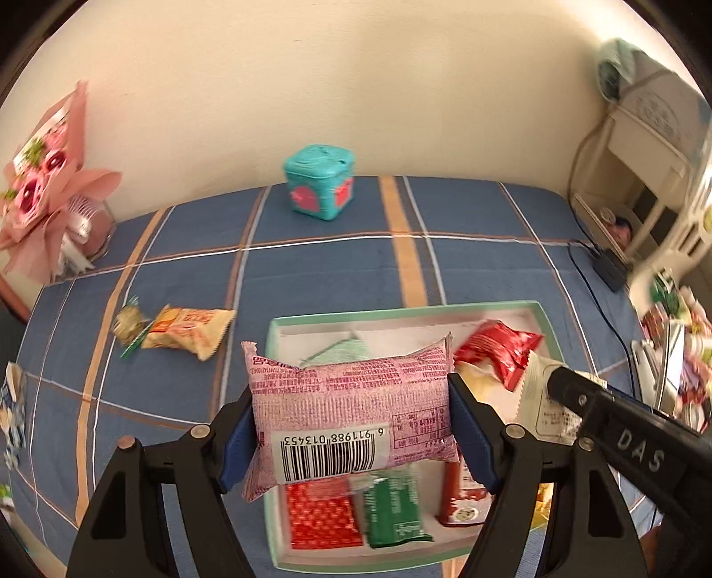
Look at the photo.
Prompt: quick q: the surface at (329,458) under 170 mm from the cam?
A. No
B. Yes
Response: B. Yes

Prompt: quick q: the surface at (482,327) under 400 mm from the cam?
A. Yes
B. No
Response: A. Yes

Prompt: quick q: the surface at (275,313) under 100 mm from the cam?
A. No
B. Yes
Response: A. No

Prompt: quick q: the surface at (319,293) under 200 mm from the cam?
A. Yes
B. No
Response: B. No

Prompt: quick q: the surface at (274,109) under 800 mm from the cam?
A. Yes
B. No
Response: A. Yes

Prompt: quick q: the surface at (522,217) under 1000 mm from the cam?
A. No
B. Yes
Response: B. Yes

